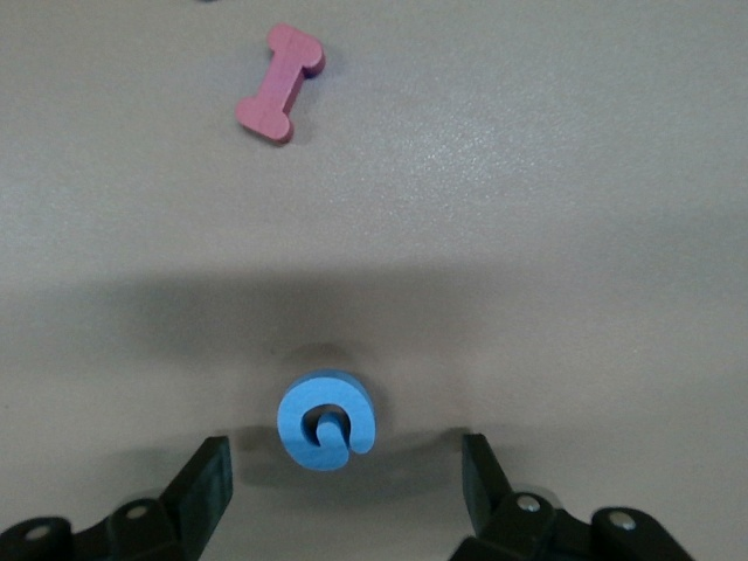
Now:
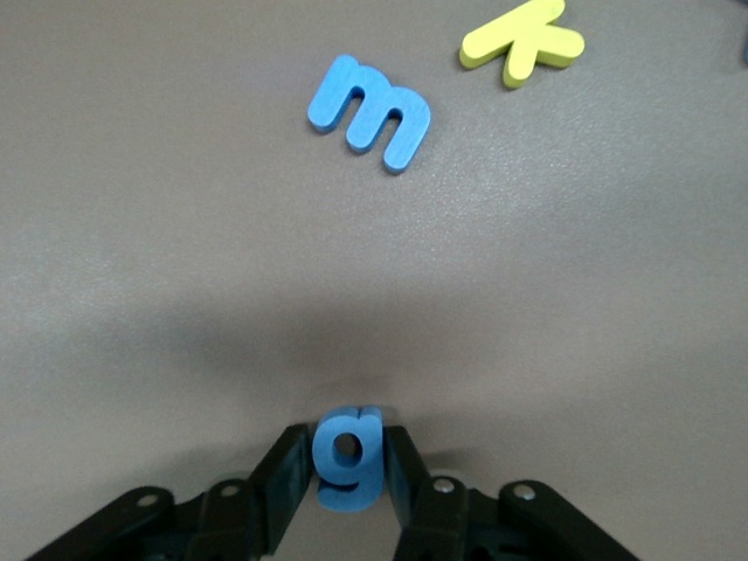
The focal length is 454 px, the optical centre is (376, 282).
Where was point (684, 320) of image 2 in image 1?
[123, 246]
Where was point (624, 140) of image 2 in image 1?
[69, 50]
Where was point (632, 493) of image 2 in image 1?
[67, 413]
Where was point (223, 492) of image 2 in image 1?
on the gripper
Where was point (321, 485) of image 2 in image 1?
moved
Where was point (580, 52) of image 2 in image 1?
out of view
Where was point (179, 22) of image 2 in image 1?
out of view
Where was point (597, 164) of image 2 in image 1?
[40, 71]
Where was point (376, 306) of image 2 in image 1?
out of view
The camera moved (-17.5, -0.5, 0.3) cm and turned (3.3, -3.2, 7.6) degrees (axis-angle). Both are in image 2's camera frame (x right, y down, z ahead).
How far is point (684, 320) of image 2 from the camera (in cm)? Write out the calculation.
Match in image 1: (123, 246)
Lens distortion: small
Without the rotation = (123, 246) rotated by (-3.3, 3.2, -7.6) degrees = (155, 304)
Shift in x = 155 − 684 = -529 px
Pixels from centre = 155 − 376 = -221 px
Depth = (focal length × move right − pixels from centre × move ahead) ÷ shift = (454 × (-17.5) − (-221) × 0.3) ÷ (-529) = (-7945 − (-66.3)) ÷ (-529) = -7878.7 ÷ (-529) = 14.9 cm
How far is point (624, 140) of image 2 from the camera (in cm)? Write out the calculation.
Match in image 1: (69, 50)
Lens distortion: small
Without the rotation = (69, 50) rotated by (-3.3, 3.2, -7.6) degrees = (87, 128)
Shift in x = 87 − 624 = -537 px
Pixels from centre = 87 − 376 = -289 px
Depth = (focal length × move right − pixels from centre × move ahead) ÷ shift = (454 × (-17.5) − (-289) × 0.3) ÷ (-537) = (-7945 − (-86.7)) ÷ (-537) = -7858.3 ÷ (-537) = 14.6 cm
